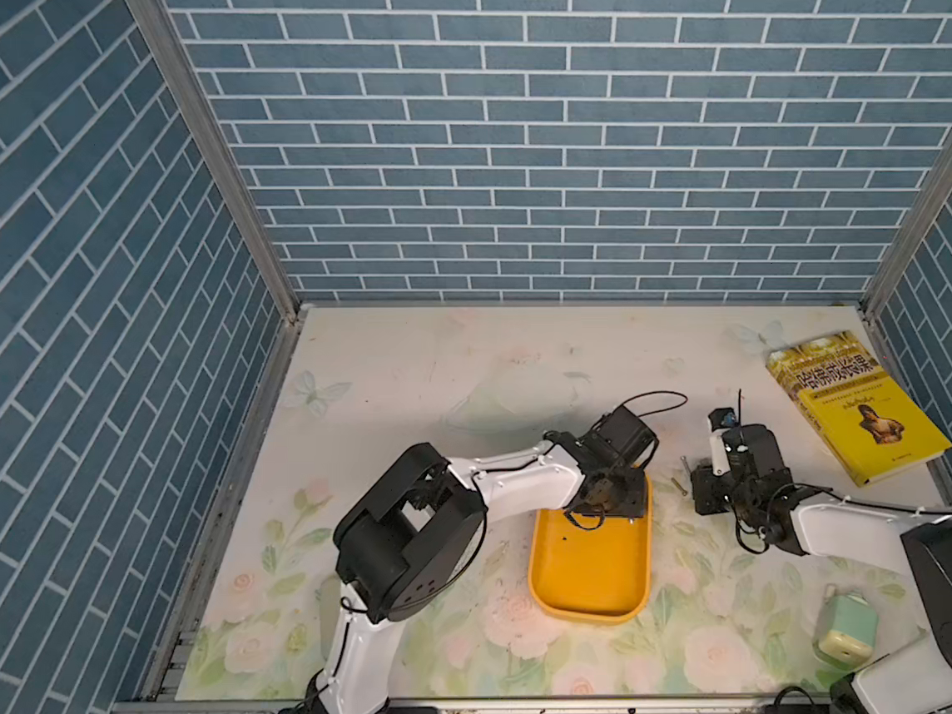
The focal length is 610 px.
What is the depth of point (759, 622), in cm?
85.0
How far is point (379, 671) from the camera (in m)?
0.616
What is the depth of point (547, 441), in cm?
70.4
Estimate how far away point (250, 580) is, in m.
0.880
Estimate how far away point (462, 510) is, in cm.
50.8
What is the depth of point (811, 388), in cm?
106.5
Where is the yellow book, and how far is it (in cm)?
(876, 432), 101.1 cm
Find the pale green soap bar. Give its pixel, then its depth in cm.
(850, 637), 76.5 cm
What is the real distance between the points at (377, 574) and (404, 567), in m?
0.024
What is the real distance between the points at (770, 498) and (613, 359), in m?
0.460
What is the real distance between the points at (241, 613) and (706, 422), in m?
0.709
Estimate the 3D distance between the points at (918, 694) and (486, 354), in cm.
81.7
